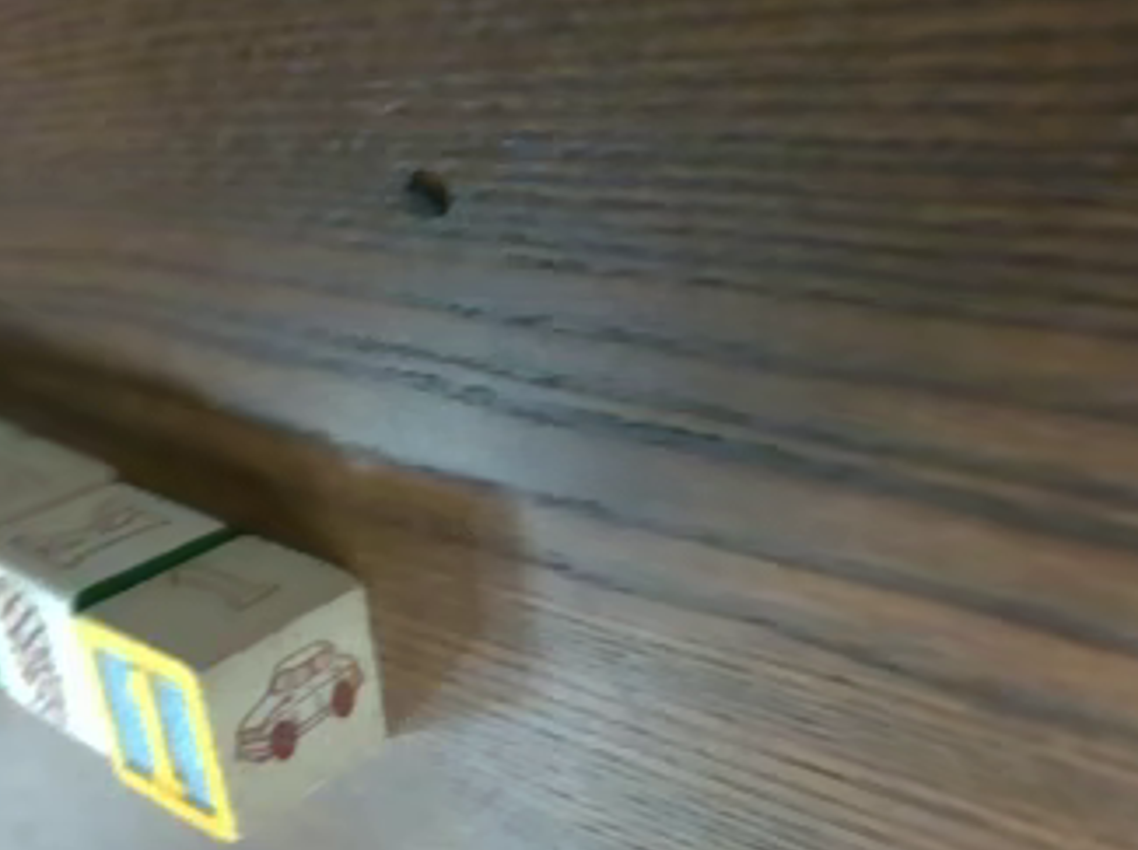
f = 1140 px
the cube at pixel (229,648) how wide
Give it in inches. 1.6 in.
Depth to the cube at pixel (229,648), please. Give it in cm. 15.0 cm.
